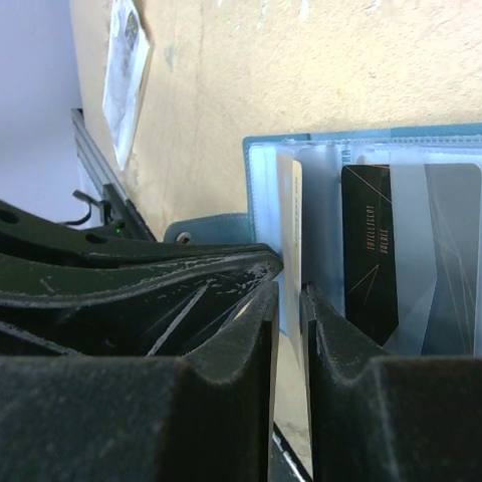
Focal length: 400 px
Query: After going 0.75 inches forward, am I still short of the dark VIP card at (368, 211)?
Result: no
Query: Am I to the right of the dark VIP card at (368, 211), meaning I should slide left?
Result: no
